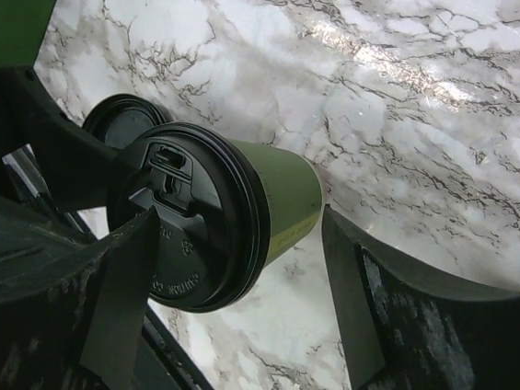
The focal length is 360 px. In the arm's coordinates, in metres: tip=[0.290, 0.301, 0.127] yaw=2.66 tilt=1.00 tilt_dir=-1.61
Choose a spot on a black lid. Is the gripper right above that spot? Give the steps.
Black lid: pixel (203, 188)
Going straight down, the gripper lands at: (239, 218)
Error right in the picture ≈ -0.011 m
Error up in the picture ≈ 0.013 m
Picture right, in the arm's axes = (cos(yaw), sin(yaw)) = (cos(2.66), sin(2.66)) = (-0.886, 0.463)
Picture up, in the arm's axes = (-sin(yaw), cos(yaw)) = (-0.463, -0.886)
Move = error right · picture right + error up · picture up = -0.011 · (-0.886, 0.463) + 0.013 · (-0.463, -0.886) = (0.004, -0.017) m
Target = tip + move = (0.290, 0.301) + (0.004, -0.017) = (0.294, 0.284) m
Distance to move = √(0.004² + (-0.017)²) = 0.017 m
Lined up (within 0.02 m)? 0.017 < 0.02, so yes
